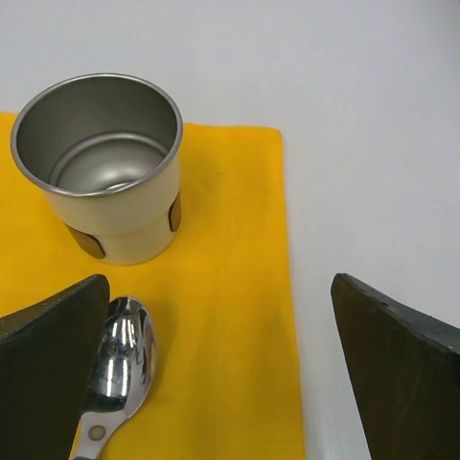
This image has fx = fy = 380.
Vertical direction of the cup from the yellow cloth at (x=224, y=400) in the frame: up
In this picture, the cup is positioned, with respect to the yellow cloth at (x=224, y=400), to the left.
